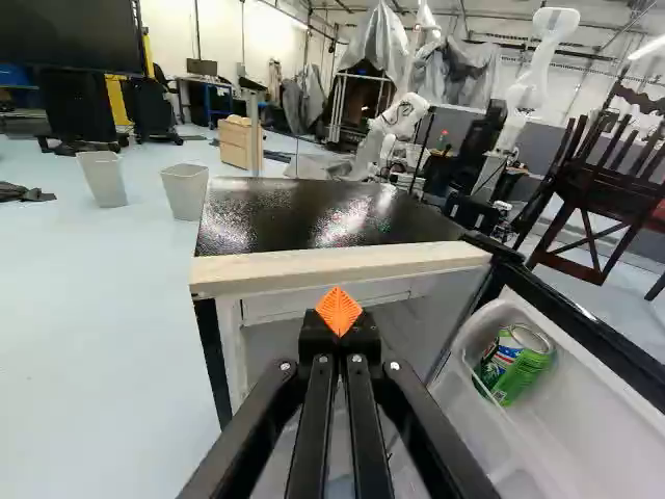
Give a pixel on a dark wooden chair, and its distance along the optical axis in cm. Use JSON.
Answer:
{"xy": [594, 203], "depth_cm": 148.1}

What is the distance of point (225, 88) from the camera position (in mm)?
4902

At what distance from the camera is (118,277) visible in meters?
1.26

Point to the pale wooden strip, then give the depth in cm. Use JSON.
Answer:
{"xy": [333, 265], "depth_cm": 31.5}

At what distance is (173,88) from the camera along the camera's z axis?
4695mm

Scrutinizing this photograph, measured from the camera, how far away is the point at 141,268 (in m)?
1.34

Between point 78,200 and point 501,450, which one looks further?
point 78,200

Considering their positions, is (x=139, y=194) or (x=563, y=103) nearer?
(x=139, y=194)

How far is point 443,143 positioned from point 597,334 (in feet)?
10.41

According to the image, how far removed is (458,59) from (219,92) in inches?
174.97

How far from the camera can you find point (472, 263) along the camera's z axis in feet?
1.30

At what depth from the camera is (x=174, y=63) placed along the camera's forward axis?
4.50 meters

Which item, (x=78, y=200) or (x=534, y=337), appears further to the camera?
(x=78, y=200)

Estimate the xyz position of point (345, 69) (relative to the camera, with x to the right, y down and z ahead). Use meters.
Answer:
(0.052, -3.072, 3.977)

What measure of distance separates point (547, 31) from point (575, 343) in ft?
6.73

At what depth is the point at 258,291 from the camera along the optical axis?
0.933ft

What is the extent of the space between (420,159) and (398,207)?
196.1 centimetres

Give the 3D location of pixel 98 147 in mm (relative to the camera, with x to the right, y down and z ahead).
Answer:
(-2943, -1354, 2913)

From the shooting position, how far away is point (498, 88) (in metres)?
3.44
